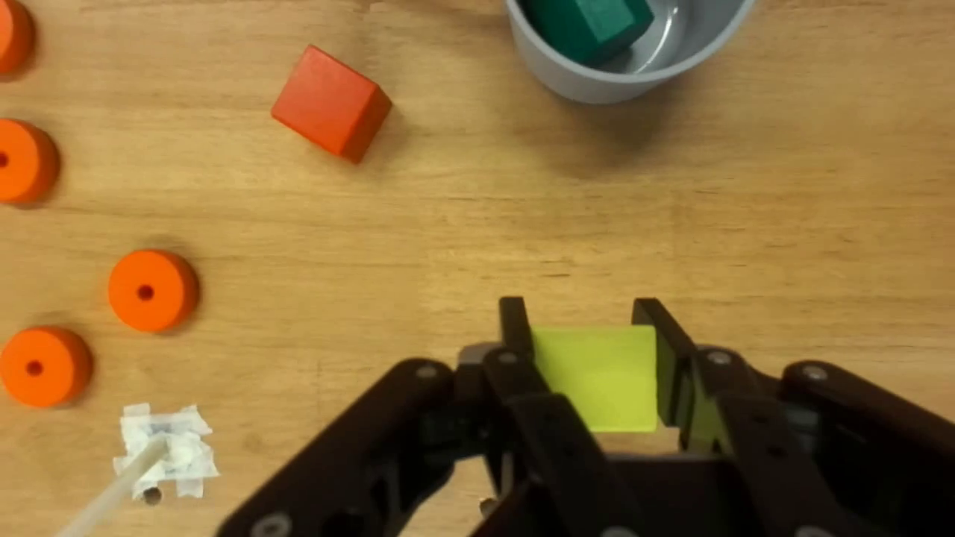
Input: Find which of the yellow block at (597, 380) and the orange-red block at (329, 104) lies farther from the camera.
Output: That would be the orange-red block.
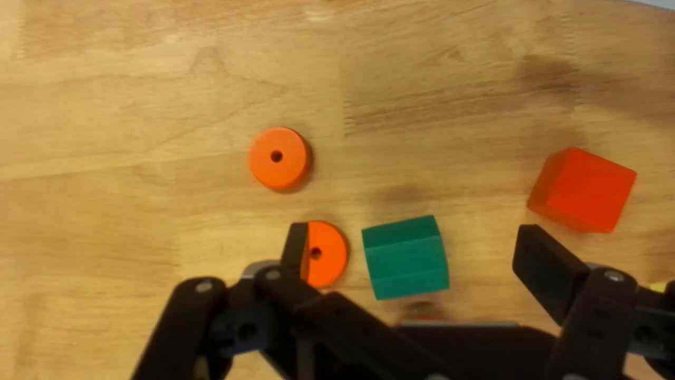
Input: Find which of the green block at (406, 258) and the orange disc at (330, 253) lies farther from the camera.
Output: That would be the orange disc.
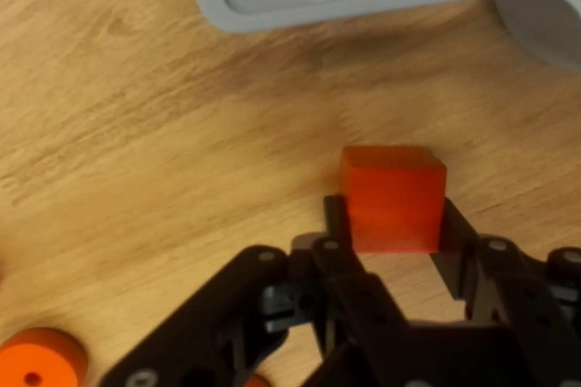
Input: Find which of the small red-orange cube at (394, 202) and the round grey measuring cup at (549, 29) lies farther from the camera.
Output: That would be the small red-orange cube.
